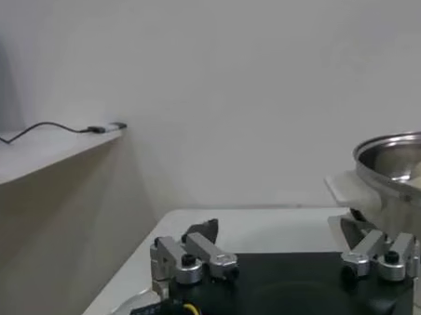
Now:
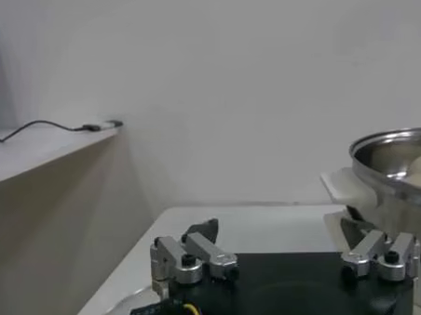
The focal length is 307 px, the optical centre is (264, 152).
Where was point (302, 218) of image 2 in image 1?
[305, 221]
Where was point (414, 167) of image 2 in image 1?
[418, 170]
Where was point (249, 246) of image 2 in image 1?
[250, 247]
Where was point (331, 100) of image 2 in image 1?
[334, 103]
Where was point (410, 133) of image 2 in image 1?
[414, 136]
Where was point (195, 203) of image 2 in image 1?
[198, 205]
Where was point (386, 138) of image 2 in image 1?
[389, 142]
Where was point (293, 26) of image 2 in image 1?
[297, 29]
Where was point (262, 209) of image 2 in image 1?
[265, 212]
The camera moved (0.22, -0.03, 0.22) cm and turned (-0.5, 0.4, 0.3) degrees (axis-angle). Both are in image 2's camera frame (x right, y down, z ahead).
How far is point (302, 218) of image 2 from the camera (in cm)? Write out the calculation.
In image 1: (305, 221)
Lens distortion: small
Corrected for the turn = (305, 221) rotated by (0.5, -0.4, -0.3) degrees = (303, 218)
Shift in x = 303 - 302 = 1 px, too small to triangulate
Depth by eye ≈ 66.6 cm
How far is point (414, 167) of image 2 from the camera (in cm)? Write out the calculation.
In image 1: (418, 170)
Lens distortion: small
Corrected for the turn = (418, 170) rotated by (0.5, -0.4, -0.3) degrees = (415, 166)
Shift in x = 415 - 414 = 1 px, too small to triangulate
Depth by eye ≈ 43.9 cm
